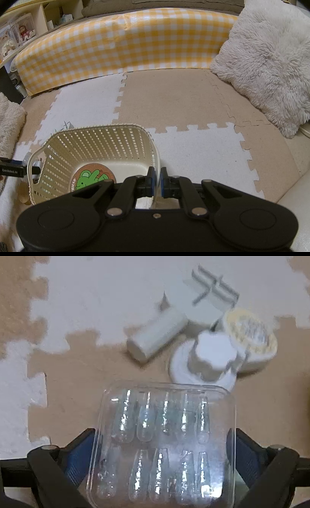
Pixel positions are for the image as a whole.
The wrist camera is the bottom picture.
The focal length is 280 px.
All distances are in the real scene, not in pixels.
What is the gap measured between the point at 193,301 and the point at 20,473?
175 millimetres

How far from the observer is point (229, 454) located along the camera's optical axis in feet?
0.44

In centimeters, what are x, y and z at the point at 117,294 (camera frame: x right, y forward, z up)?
(-3.2, 23.0, 7.3)

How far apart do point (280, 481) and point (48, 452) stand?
0.08 metres

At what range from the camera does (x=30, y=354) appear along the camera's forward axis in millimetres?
196

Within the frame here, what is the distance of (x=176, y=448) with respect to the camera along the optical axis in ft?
0.45

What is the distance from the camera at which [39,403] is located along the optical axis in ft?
0.60

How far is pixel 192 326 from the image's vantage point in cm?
20.7

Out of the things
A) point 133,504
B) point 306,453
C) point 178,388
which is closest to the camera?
point 133,504

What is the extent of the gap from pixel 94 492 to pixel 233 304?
0.582 feet

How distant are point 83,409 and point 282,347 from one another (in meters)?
0.17

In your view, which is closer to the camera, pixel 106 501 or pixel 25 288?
pixel 106 501

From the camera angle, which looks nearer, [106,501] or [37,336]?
[106,501]

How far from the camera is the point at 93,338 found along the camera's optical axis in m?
0.21

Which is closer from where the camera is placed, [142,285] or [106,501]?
[106,501]

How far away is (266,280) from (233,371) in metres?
0.13

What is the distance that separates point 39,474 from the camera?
82mm

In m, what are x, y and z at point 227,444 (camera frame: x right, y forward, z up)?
(0.036, 0.136, -0.031)

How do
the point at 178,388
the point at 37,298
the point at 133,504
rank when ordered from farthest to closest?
1. the point at 37,298
2. the point at 178,388
3. the point at 133,504

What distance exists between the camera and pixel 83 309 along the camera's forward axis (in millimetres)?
219

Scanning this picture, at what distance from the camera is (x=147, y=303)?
0.23 metres

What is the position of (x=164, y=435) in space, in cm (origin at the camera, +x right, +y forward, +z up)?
(0.5, 14.0, -2.7)

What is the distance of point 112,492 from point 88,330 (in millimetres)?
129
